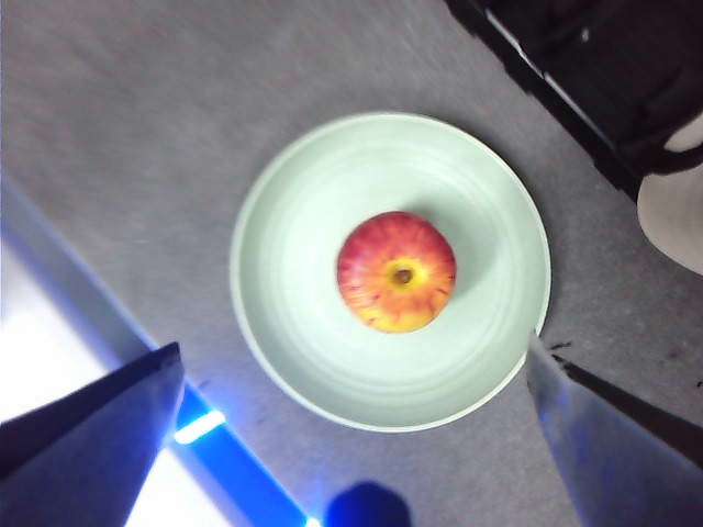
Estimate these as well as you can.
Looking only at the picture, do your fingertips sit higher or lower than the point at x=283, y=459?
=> higher
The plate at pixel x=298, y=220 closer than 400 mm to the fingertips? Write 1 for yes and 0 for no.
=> 1
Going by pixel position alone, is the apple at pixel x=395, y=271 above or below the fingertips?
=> above
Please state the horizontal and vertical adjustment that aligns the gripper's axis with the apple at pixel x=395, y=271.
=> right 20 mm; down 29 mm
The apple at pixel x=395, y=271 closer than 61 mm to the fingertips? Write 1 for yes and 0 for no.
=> 0
